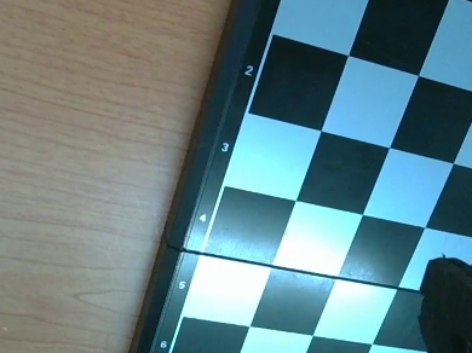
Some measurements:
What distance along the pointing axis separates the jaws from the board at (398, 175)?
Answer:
10.0 cm
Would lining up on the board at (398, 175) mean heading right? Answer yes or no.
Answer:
yes
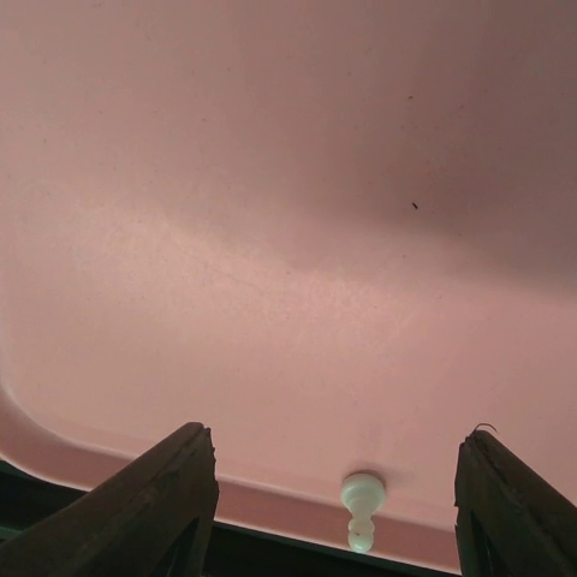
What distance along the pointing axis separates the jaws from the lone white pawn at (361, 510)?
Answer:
3.9 cm
